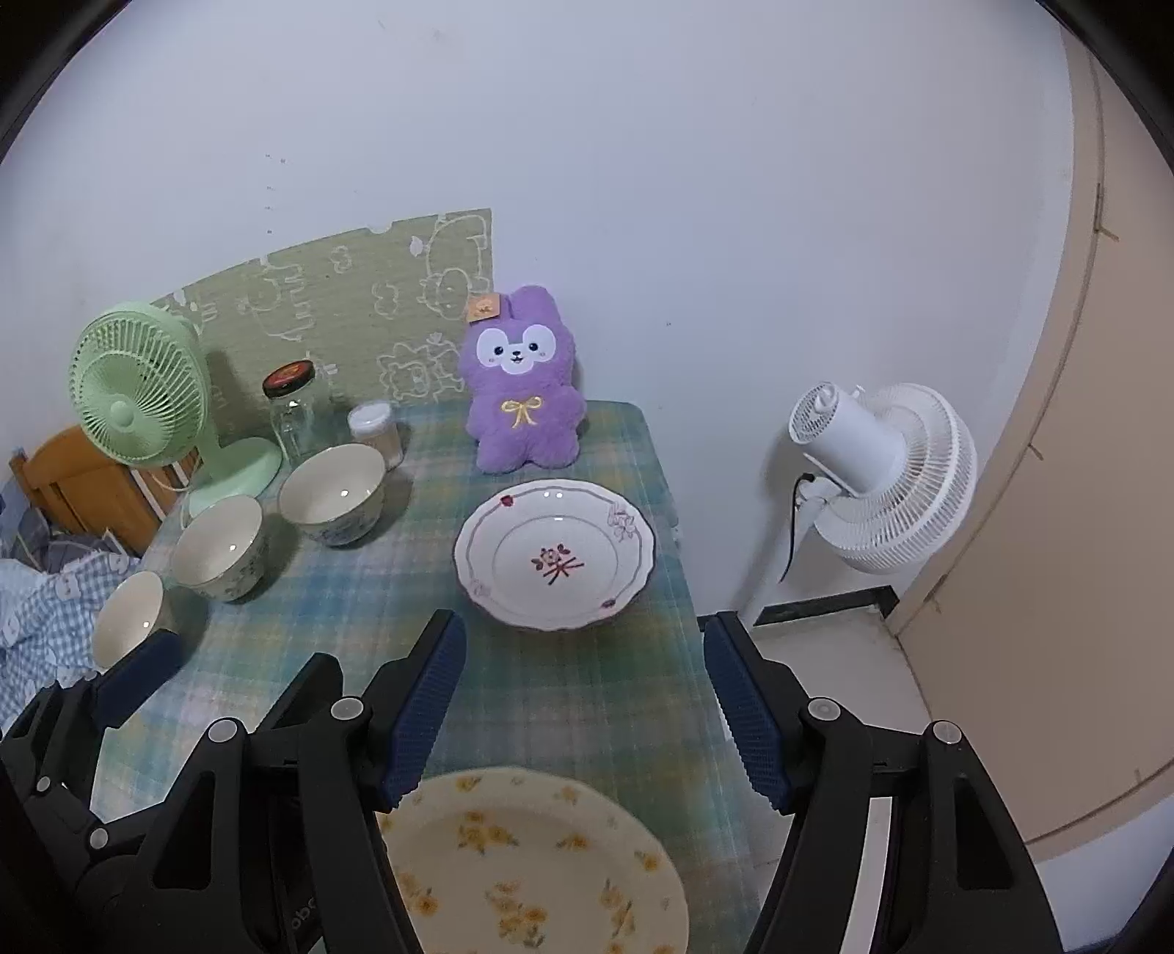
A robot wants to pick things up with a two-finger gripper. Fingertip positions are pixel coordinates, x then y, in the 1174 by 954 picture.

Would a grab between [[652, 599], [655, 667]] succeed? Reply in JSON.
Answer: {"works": false, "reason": "finger_hits_object"}

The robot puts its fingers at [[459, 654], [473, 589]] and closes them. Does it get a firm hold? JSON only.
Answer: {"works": false, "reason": "finger_hits_object"}

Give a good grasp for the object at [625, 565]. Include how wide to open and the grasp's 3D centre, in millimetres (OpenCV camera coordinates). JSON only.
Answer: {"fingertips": [[536, 599], [551, 654]], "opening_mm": 55, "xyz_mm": [-33, 100, 361]}

